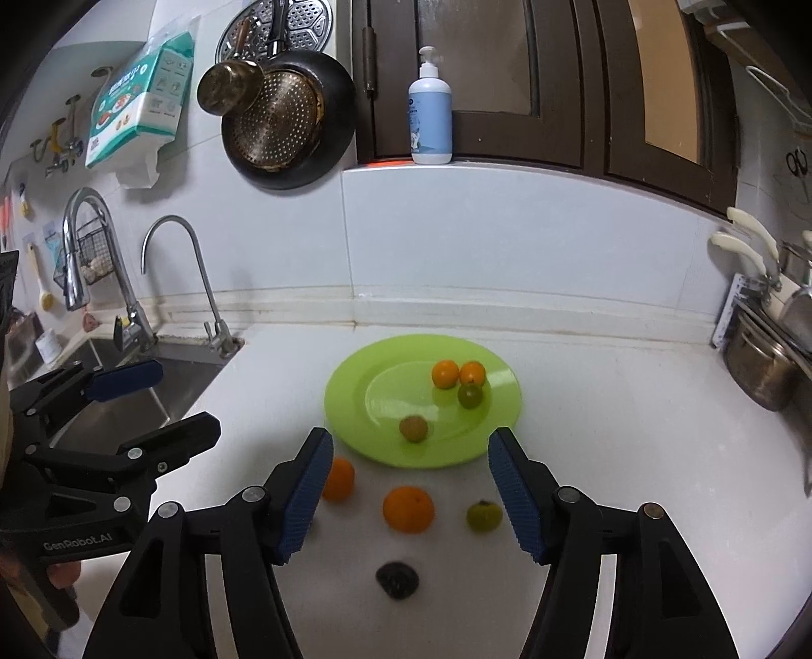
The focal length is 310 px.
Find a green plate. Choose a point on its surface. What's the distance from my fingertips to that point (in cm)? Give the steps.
Where the fingertips would meet: at (413, 434), depth: about 12.9 cm
Green plate: at (356, 401), depth: about 34.2 cm
Ahead = object depth - fingertip depth = 34.2 - 12.9 = 21.3 cm
Right of the fingertips: about -6.2 cm
Down from the fingertips: about 2.3 cm
Distance = sqrt(ahead^2 + right^2 + down^2) = sqrt(21.3^2 + (-6.2)^2 + 2.3^2) = 22.3 cm
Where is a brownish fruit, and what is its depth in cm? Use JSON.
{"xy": [414, 429], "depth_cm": 28.8}
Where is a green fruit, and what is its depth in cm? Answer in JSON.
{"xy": [471, 396], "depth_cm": 32.5}
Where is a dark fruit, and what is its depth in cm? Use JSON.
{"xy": [397, 579], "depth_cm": 17.0}
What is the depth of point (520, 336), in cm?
46.2
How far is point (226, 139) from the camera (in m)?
0.326
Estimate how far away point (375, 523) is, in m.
0.231
